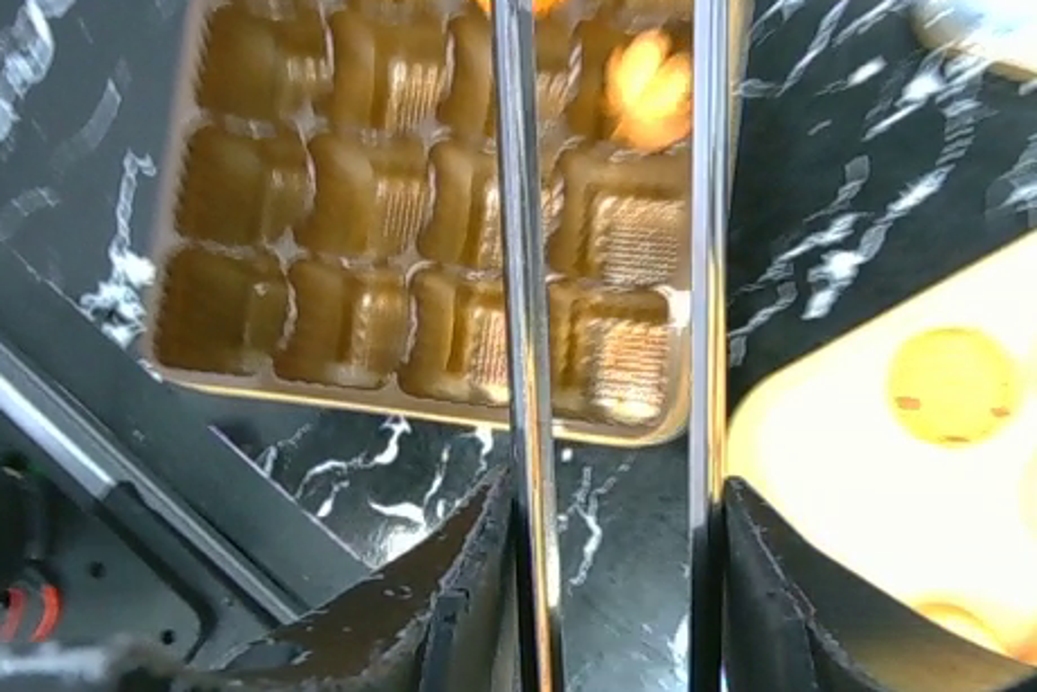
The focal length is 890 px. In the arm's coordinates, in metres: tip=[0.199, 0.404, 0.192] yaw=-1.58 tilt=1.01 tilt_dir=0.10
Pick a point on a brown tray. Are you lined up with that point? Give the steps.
Brown tray: pixel (330, 246)
Going straight down, the gripper lands at: (711, 497)
Gap right in the picture ≈ -0.128 m
Gap up in the picture ≈ 0.088 m
Picture right, in the arm's axes = (cos(yaw), sin(yaw)) = (cos(-1.58), sin(-1.58)) = (-0.009, -1.000)
Picture up, in the arm's axes = (-sin(yaw), cos(yaw)) = (1.000, -0.009)
Move = gap right × picture right + gap up × picture up = -0.128 × (-0.009, -1.000) + 0.088 × (1.000, -0.009) = (0.089, 0.127) m
New position = tip + move = (0.199, 0.404) + (0.089, 0.127) = (0.288, 0.531) m
Distance to move = √(0.089² + 0.127²) = 0.155 m
Lined up (within 0.02 m)? 0.155 ≥ 0.02, so no
